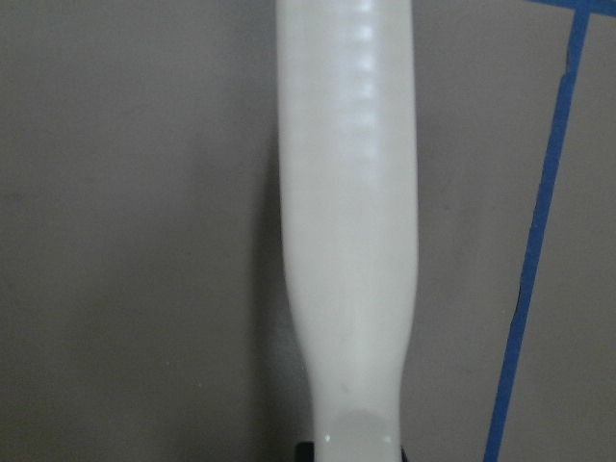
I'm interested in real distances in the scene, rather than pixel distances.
The spot at pixel (206, 192) and the spot at pixel (386, 372) are 19.5 centimeters apart.
The distance between the camera and the spot at pixel (237, 147) comes out to 28.4 centimeters.
The depth at the spot at pixel (456, 27) is 28.0 centimeters.
